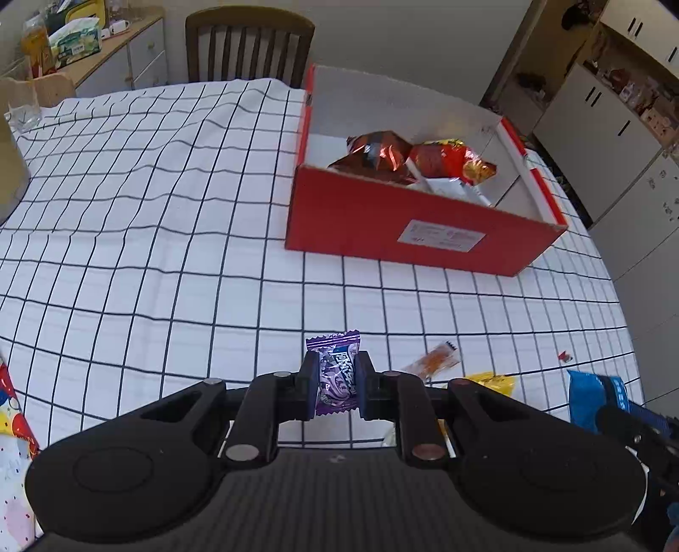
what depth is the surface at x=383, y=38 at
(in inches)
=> 34.3 in
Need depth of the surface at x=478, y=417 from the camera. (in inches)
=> 2.7 in
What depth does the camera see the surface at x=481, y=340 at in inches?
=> 11.8 in
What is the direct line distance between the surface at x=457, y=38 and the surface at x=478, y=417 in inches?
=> 51.0 in
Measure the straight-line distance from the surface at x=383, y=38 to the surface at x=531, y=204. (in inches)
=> 37.6 in
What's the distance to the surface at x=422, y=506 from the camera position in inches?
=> 1.7 in
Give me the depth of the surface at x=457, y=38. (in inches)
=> 33.6 in
